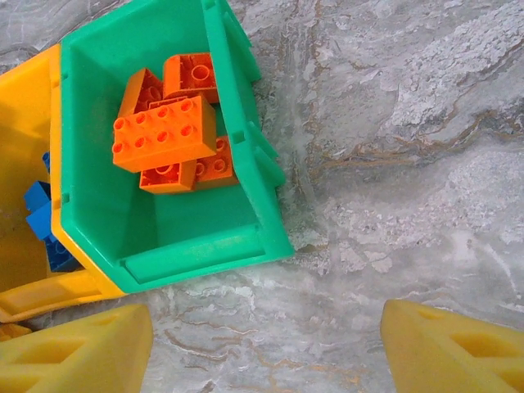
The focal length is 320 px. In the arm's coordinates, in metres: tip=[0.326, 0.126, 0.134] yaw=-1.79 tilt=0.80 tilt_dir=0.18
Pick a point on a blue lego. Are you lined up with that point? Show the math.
Blue lego: at (37, 196)
Going straight down, the gripper lands at: (336, 300)
Gap right in the picture ≈ -0.232 m
Gap up in the picture ≈ 0.085 m
Picture right, in the arm's axes = (cos(yaw), sin(yaw)) = (cos(-1.79), sin(-1.79)) = (-0.217, -0.976)
Picture up, in the arm's axes = (-sin(yaw), cos(yaw)) = (0.976, -0.217)
Move = gap right × picture right + gap up × picture up = -0.232 × (-0.217, -0.976) + 0.085 × (0.976, -0.217) = (0.133, 0.208) m
New position = tip + move = (0.326, 0.126) + (0.133, 0.208) = (0.459, 0.334) m
Distance to move = √(0.133² + 0.208²) = 0.247 m
Lined up (within 0.02 m)? 0.247 ≥ 0.02, so no
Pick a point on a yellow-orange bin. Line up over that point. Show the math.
Yellow-orange bin: at (31, 291)
Going straight down, the gripper lands at: (336, 300)
Gap right in the picture ≈ -0.208 m
Gap up in the picture ≈ 0.008 m
Picture right, in the arm's axes = (cos(yaw), sin(yaw)) = (cos(-1.79), sin(-1.79)) = (-0.217, -0.976)
Picture up, in the arm's axes = (-sin(yaw), cos(yaw)) = (0.976, -0.217)
Move = gap right × picture right + gap up × picture up = -0.208 × (-0.217, -0.976) + 0.008 × (0.976, -0.217) = (0.053, 0.201) m
New position = tip + move = (0.326, 0.126) + (0.053, 0.201) = (0.379, 0.327) m
Distance to move = √(0.053² + 0.201²) = 0.208 m
Lined up to begin with (within 0.02 m)? 0.208 ≥ 0.02, so no
